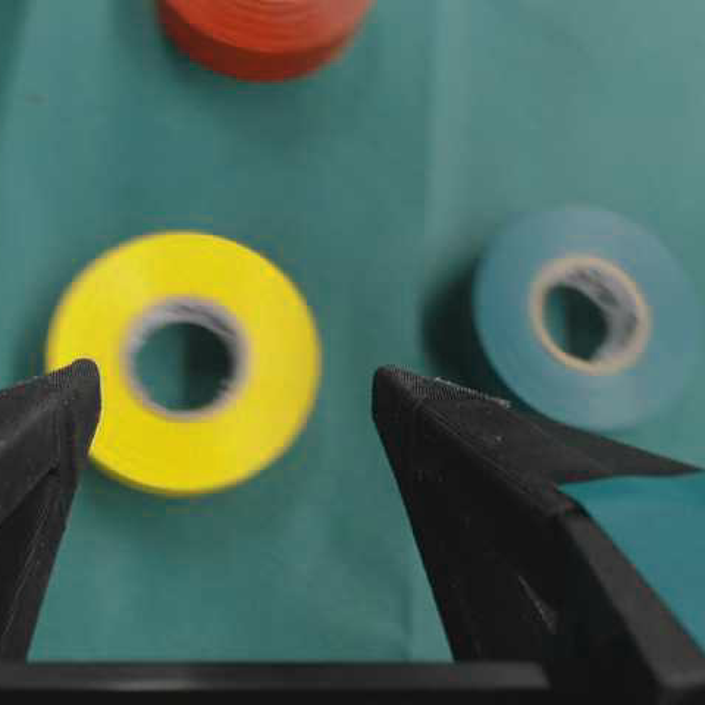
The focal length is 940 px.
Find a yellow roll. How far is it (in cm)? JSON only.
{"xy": [166, 278], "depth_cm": 26.3}
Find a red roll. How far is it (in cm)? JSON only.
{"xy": [251, 40], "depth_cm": 28.8}
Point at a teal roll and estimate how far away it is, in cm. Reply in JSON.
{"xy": [591, 250], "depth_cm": 28.4}
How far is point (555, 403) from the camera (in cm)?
26.8
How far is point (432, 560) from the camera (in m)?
0.14
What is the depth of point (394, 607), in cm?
26.5
